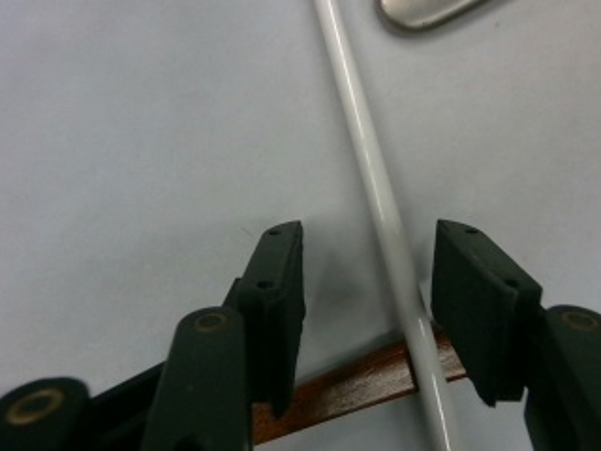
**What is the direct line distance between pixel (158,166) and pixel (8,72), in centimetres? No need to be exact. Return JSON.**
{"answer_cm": 4}

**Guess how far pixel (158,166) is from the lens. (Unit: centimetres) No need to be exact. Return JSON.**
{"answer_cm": 11}

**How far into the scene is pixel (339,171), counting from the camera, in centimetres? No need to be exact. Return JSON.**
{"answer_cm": 11}

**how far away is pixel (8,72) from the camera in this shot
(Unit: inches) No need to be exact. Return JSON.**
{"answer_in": 4}

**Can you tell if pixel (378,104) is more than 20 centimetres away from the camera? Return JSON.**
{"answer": false}

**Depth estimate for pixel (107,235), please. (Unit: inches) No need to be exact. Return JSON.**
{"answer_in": 4}

